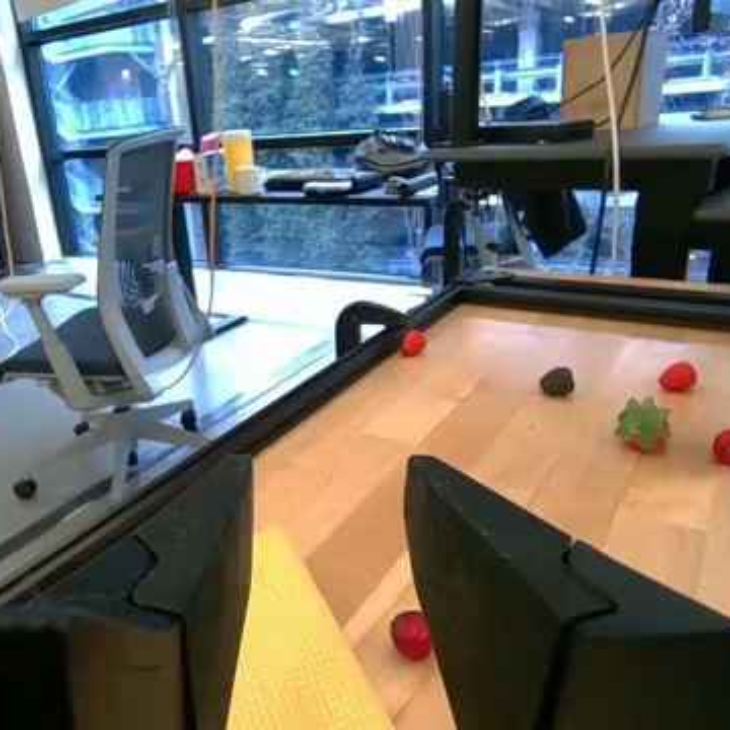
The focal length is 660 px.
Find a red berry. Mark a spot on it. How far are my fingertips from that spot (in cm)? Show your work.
Where the fingertips would meet: pixel (334, 484), depth ≈ 11.0 cm
Red berry: pixel (408, 637), depth ≈ 31.0 cm
Ahead = object depth − fingertip depth = 31.0 − 11.0 = 20.0 cm
Right of the fingertips ≈ 5.4 cm
Down from the fingertips ≈ 10.8 cm
Distance = √(ahead² + right² + down²) = √(20.0² + 5.4² + 10.8²) = 23.4 cm
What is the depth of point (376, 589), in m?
0.361
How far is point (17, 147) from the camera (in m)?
4.264
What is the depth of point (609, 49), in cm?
110.4
